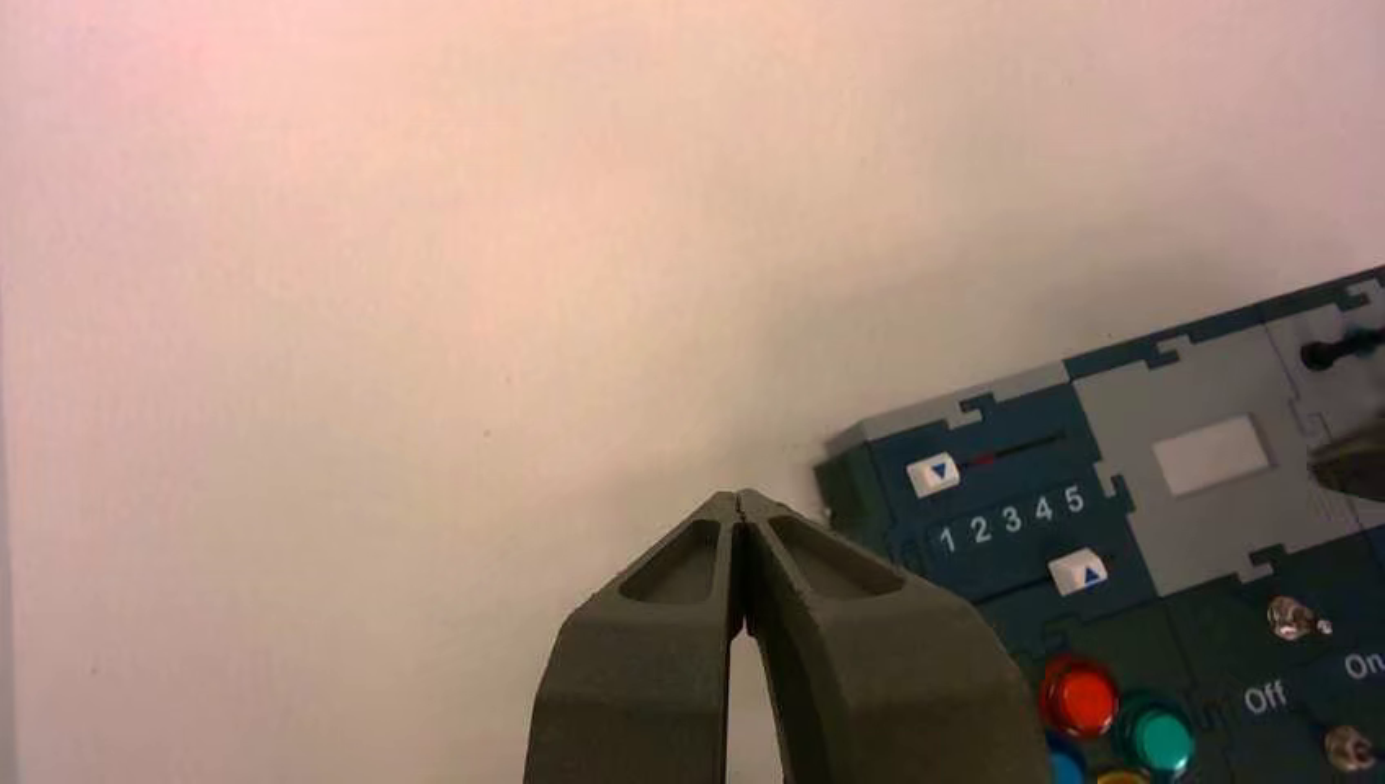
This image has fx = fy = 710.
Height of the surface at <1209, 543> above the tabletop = 87 millimetres
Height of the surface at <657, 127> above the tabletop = 0 millimetres
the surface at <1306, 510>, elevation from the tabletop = 87 millimetres
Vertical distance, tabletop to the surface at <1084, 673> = 95 millimetres
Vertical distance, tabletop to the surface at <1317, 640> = 88 millimetres
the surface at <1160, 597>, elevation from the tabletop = 88 millimetres
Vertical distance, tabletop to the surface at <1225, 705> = 88 millimetres
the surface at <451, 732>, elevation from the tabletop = 0 millimetres
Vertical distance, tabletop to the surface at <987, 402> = 88 millimetres
